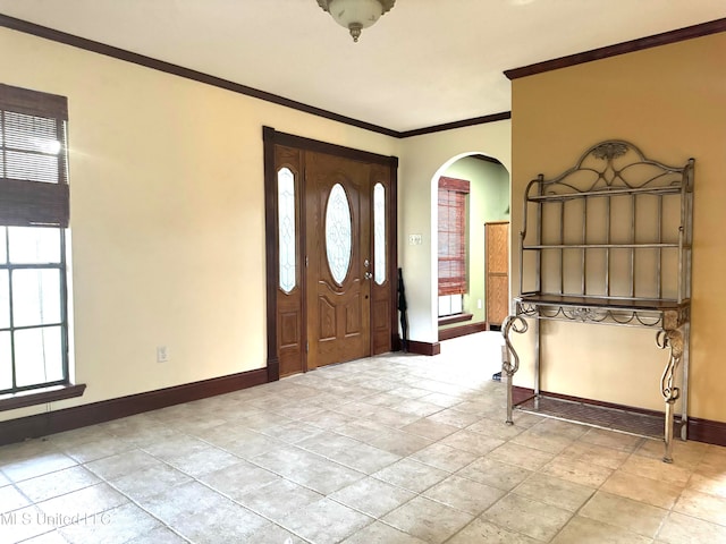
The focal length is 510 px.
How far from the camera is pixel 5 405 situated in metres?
3.11

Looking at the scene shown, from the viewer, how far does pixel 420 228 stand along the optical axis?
19.5 feet

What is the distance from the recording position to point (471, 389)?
14.4 feet

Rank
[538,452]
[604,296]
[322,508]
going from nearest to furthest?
[322,508] < [538,452] < [604,296]

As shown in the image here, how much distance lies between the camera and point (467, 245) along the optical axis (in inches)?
303

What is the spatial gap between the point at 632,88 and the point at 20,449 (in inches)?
180

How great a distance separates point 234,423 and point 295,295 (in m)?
1.63

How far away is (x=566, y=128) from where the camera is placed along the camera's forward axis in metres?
3.73

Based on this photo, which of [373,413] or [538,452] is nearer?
[538,452]

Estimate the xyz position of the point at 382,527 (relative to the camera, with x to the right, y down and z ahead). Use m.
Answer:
(0.09, 1.12, 2.21)

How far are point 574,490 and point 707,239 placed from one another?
1.84 meters

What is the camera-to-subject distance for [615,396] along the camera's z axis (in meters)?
3.60

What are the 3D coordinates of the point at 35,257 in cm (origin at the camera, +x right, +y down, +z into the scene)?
(-216, -9, 334)

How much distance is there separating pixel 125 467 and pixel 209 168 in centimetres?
235

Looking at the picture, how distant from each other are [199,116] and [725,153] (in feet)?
12.2

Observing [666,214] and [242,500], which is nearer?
[242,500]

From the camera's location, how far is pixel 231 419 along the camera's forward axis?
363 centimetres

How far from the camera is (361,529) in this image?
2195 millimetres

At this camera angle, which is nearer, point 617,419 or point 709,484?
point 709,484

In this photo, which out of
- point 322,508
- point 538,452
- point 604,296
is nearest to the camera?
point 322,508

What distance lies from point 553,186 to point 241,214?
101 inches

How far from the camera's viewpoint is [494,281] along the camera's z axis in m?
7.65

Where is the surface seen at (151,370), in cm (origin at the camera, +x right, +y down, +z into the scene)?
(-160, 74, 383)
